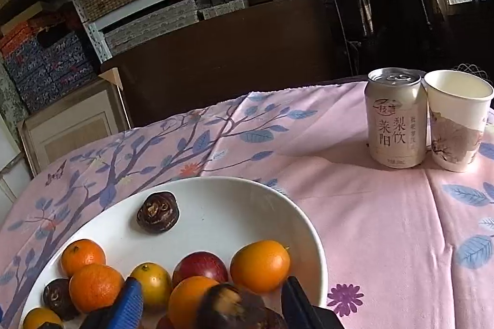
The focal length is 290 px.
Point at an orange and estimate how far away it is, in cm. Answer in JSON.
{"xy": [260, 267], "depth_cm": 18.3}
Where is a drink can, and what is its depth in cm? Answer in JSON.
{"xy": [394, 94], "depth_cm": 20.6}
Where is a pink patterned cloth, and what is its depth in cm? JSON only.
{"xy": [405, 237], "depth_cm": 19.3}
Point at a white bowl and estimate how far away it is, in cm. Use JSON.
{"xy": [225, 213], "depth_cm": 27.0}
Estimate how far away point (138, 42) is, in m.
1.02
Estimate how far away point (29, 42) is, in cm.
106.5
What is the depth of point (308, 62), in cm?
90.9
